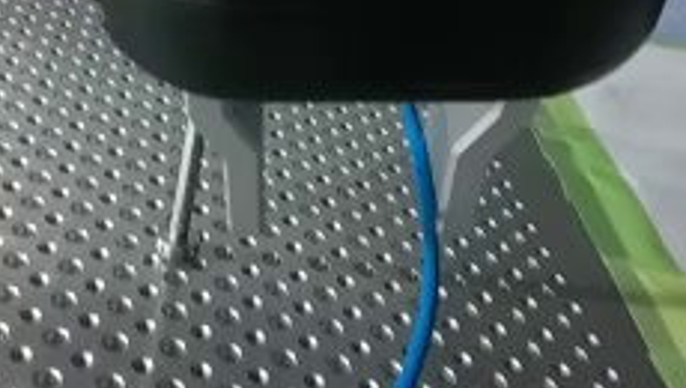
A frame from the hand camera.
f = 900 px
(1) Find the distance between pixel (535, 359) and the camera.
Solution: 0.362 m.
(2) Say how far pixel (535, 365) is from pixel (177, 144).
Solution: 0.197 m.
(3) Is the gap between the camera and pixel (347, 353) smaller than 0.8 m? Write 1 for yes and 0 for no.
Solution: 1
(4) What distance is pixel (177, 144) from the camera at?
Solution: 0.439 m.
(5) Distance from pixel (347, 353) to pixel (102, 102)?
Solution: 0.202 m.
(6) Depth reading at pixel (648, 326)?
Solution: 0.403 m.
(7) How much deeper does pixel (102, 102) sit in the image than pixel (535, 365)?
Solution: 0.097 m.
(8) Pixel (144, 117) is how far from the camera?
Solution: 0.454 m.
